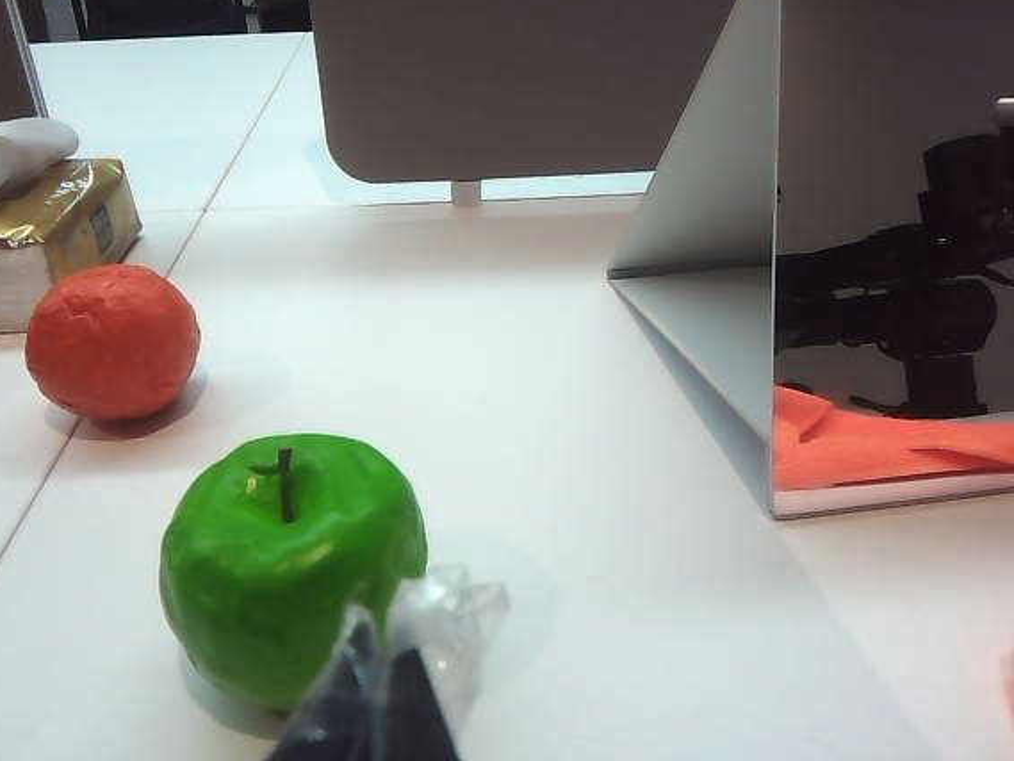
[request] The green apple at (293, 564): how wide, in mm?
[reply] 77
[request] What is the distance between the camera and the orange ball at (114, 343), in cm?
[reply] 34.9
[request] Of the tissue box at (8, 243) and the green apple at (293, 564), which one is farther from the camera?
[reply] tissue box
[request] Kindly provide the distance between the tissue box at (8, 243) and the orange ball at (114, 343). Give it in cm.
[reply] 13.8
